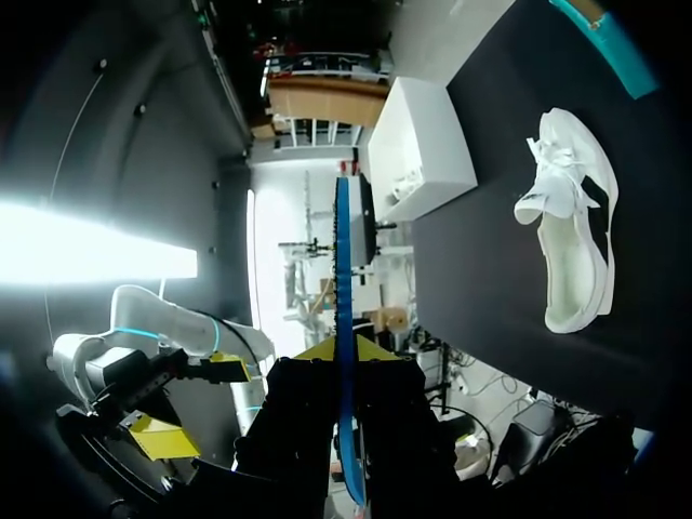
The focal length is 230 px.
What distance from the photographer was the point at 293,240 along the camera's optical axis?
485.2cm

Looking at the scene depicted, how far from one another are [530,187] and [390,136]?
0.48 meters

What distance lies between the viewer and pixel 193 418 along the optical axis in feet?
7.76

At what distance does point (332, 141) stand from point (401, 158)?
4.86 metres

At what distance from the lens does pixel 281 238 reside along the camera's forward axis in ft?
15.86

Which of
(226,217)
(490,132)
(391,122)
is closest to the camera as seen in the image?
(490,132)

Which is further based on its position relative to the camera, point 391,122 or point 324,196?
point 324,196

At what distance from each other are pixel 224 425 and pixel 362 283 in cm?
431.2

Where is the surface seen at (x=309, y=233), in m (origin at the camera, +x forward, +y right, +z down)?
(4.087, -0.687, -0.398)

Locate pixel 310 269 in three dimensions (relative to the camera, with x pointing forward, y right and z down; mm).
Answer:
(4591, -748, 297)

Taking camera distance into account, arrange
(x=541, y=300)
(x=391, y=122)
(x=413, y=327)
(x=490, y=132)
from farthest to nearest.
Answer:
(x=413, y=327) > (x=391, y=122) > (x=490, y=132) > (x=541, y=300)

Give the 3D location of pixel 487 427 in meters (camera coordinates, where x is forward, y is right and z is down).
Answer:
(1.101, 1.043, 1.293)

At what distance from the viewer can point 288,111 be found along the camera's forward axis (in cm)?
312.3

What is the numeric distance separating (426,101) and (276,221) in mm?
4763

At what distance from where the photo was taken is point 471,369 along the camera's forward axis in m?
1.44

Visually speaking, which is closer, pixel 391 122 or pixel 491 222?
pixel 491 222

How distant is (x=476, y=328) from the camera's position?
1.519 feet

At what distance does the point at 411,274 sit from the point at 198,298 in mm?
3662

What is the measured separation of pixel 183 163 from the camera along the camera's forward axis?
2.98 meters

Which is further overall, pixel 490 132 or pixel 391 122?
pixel 391 122

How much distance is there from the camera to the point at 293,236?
15.921 feet

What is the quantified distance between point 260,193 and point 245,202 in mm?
393

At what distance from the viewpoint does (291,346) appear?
476.3 cm
